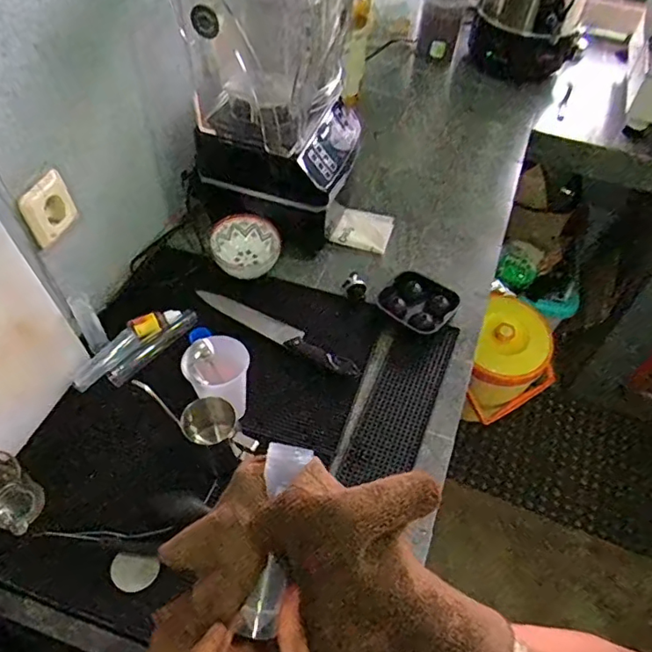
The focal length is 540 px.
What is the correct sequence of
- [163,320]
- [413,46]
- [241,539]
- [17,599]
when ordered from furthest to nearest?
[413,46], [163,320], [17,599], [241,539]

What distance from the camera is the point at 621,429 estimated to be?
200.0cm

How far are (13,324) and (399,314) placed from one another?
0.572 meters

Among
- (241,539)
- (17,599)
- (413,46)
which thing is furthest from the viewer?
(413,46)

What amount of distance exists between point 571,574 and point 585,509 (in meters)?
0.244

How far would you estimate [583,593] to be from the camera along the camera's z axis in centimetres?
163.1

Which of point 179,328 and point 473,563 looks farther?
point 473,563

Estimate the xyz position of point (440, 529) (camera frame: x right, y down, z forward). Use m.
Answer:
(0.387, 0.688, 1.740)

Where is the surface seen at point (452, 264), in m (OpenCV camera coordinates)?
(0.255, -0.119, 1.084)

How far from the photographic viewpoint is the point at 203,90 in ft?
3.034

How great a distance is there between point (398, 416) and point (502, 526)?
1.145 metres

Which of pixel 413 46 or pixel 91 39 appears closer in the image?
pixel 91 39

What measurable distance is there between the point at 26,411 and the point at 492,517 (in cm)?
150.4

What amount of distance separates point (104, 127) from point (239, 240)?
0.908ft

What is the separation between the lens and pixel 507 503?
5.845 ft

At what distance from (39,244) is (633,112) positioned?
1378 mm

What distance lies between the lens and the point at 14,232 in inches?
27.21

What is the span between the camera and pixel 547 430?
6.381 ft

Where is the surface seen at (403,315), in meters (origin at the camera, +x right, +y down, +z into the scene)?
(0.134, -0.015, 0.917)

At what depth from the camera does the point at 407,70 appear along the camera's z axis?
5.493 ft

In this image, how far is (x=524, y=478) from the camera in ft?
6.018

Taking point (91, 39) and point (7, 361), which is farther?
point (91, 39)

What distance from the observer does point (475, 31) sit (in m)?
1.552
